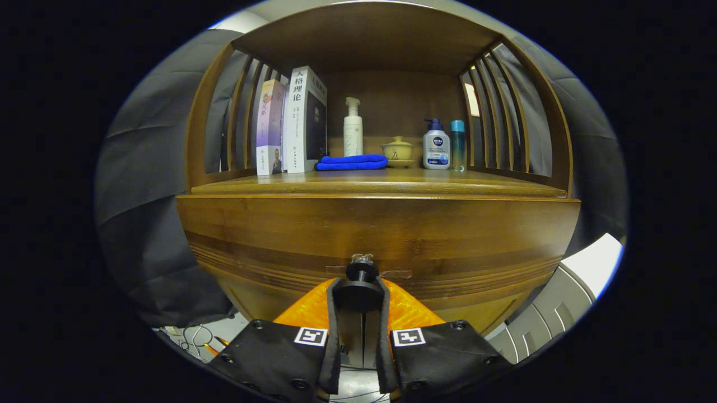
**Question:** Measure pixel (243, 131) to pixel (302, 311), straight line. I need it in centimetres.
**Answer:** Around 39.8cm.

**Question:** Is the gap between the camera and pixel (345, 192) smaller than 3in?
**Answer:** No.

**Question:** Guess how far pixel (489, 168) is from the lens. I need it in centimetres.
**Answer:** Around 33.9cm.

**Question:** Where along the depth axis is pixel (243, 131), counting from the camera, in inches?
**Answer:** Around 11.7in.

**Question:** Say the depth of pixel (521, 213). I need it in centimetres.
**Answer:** Around 13.5cm.

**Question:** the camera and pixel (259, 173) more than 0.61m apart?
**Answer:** No.

